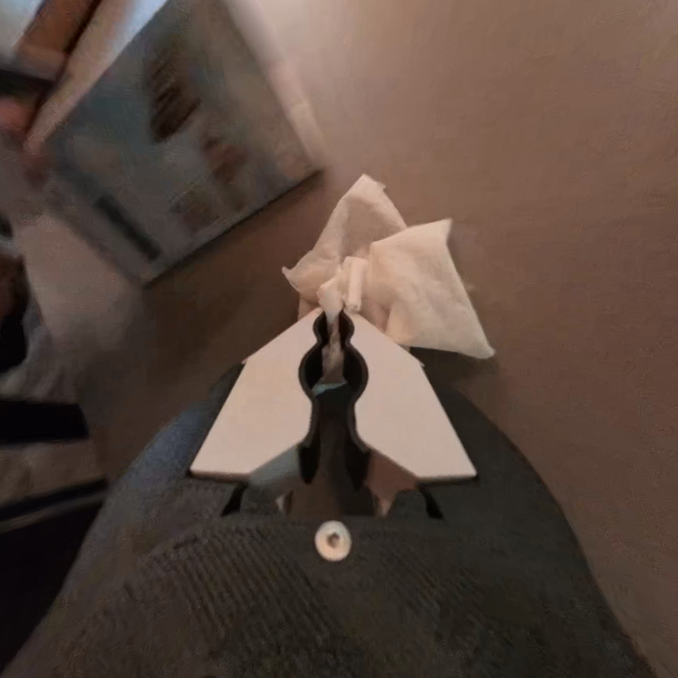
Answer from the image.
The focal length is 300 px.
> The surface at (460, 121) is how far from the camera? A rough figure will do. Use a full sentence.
The surface at (460, 121) lies at roughly 6 in from the camera.
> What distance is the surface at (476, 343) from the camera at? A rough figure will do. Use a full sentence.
In this image, the depth of the surface at (476, 343) is roughly 5 in.
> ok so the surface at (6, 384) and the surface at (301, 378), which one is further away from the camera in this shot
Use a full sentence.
Of the two, the surface at (6, 384) and the surface at (301, 378), the farther is the surface at (6, 384).
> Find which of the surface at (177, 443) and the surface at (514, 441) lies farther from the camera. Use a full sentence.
Ranking the surface at (177, 443) and the surface at (514, 441) by depth, the farther comes out as the surface at (514, 441).
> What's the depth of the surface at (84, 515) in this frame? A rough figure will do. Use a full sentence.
The surface at (84, 515) has a depth from the camera of 17 in.
